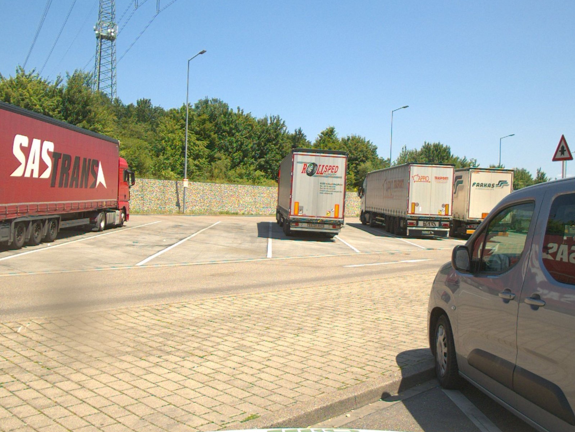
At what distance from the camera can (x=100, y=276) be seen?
12.7 metres

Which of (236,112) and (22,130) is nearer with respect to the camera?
(22,130)

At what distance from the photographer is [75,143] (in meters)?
21.7

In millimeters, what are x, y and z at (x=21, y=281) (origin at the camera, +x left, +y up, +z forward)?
(5332, -1256, 11634)

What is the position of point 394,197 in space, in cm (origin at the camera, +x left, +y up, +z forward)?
(-650, 104, 3555)

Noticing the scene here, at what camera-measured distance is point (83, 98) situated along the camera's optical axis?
44.6 m

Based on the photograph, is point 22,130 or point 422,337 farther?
point 22,130

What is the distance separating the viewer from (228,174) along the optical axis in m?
55.4

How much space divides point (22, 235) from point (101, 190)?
773cm

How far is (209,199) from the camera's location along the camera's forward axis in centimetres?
5058

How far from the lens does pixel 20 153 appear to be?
17032 mm

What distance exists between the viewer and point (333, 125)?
69732mm

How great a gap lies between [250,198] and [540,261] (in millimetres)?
50661

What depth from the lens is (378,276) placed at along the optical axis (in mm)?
13482

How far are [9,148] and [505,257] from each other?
15.3 metres

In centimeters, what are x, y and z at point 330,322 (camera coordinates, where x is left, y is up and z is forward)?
(-54, -128, 742)

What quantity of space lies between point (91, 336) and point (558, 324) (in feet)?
15.4

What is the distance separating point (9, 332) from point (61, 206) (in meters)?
15.4

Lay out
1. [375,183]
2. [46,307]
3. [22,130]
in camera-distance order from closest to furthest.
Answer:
[46,307], [22,130], [375,183]

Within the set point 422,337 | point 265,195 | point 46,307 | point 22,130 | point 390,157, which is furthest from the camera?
point 390,157

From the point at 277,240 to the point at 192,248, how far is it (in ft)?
20.9

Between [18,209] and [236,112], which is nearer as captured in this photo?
[18,209]

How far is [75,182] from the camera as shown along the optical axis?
864 inches
